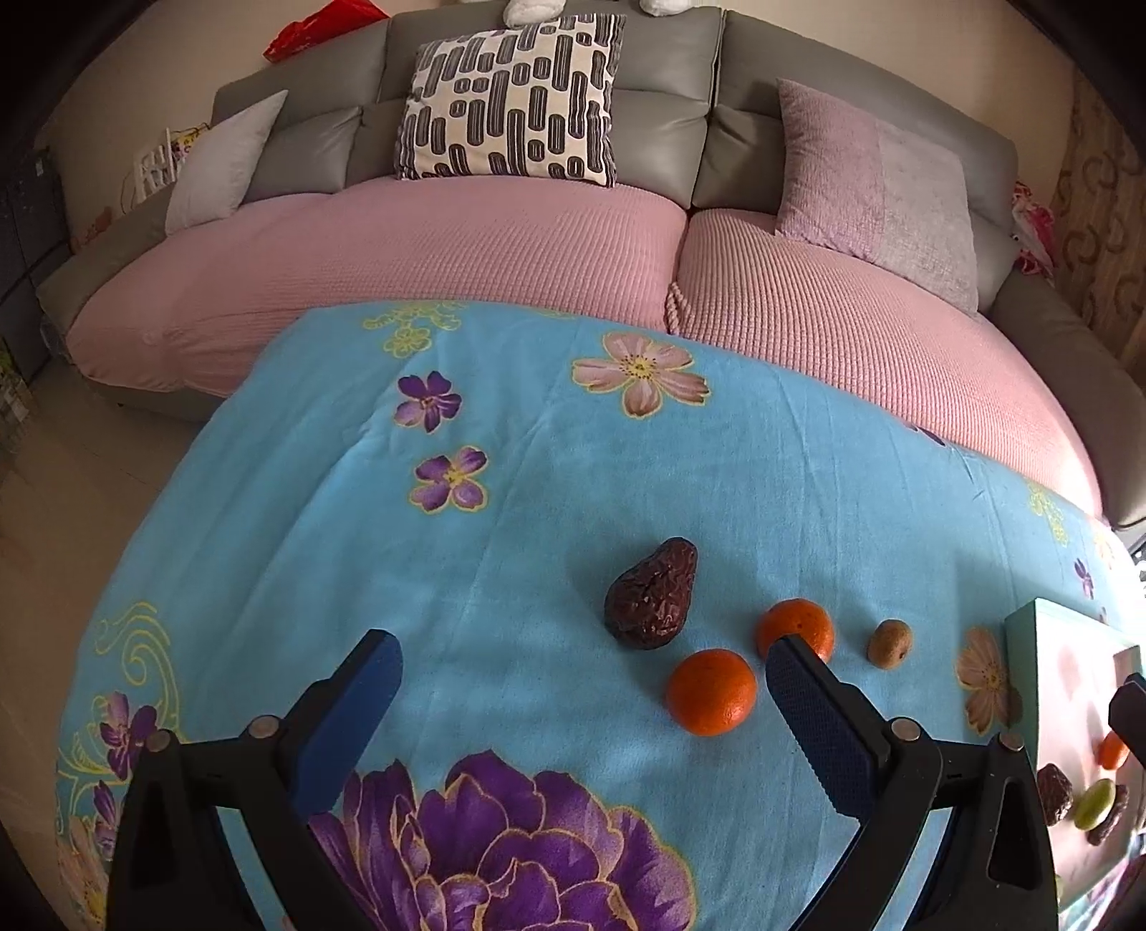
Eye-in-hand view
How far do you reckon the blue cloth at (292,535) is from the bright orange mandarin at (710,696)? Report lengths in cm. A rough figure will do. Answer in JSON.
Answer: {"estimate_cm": 21}
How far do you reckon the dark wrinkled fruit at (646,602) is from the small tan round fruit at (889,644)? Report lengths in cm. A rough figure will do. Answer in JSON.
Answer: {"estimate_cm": 13}
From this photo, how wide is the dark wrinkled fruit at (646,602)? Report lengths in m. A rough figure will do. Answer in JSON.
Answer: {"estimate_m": 0.03}
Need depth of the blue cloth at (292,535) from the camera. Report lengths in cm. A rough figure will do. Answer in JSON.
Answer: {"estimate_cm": 19}
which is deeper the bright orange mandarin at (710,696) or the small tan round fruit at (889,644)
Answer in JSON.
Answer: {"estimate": "small tan round fruit"}
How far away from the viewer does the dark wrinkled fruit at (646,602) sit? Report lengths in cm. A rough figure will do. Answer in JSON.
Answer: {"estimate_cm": 17}
